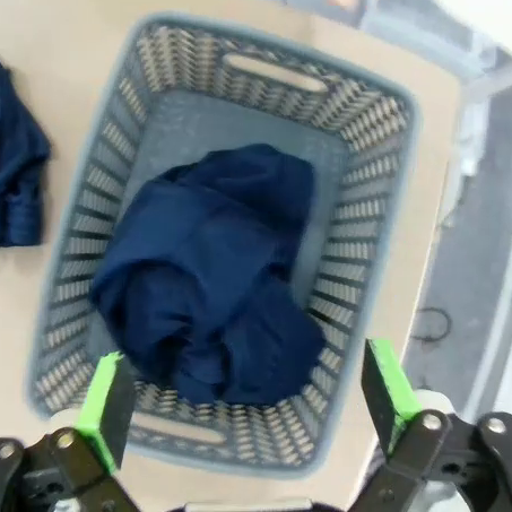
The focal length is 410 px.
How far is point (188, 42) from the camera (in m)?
0.28
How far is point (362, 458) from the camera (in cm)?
41.4
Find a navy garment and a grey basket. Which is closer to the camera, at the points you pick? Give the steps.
Navy garment: pixel (191, 294), depth ≈ 24.4 cm
Grey basket: pixel (181, 102), depth ≈ 37.5 cm
Comparison: 24.4 < 37.5
Closer: navy garment
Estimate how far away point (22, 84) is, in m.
0.35
